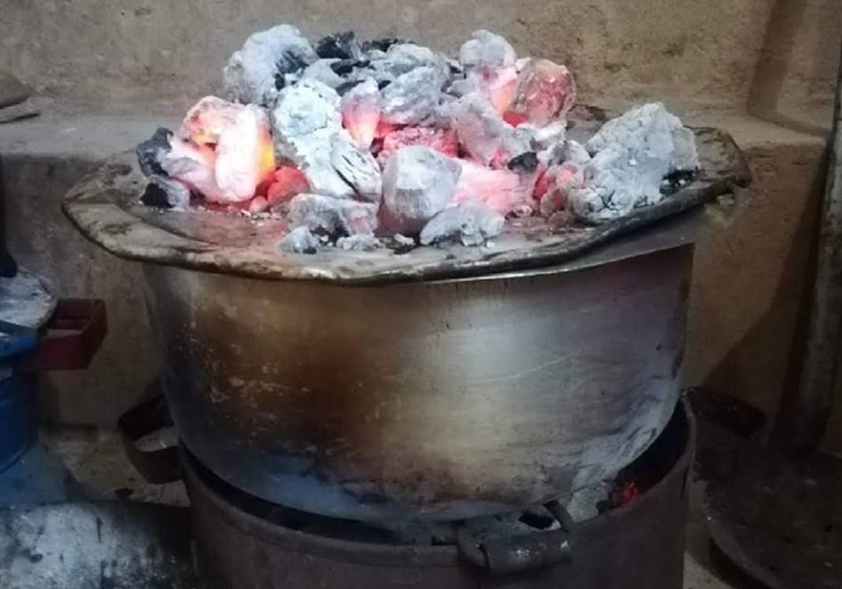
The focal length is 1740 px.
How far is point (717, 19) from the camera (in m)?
1.659
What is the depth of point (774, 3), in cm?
164.7
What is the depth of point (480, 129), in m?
1.246
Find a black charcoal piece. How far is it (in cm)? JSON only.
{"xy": [153, 152], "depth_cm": 128.9}
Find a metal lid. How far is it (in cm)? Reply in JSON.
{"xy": [263, 259], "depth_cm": 109.9}
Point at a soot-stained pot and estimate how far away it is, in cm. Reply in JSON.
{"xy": [411, 351], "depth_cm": 113.8}
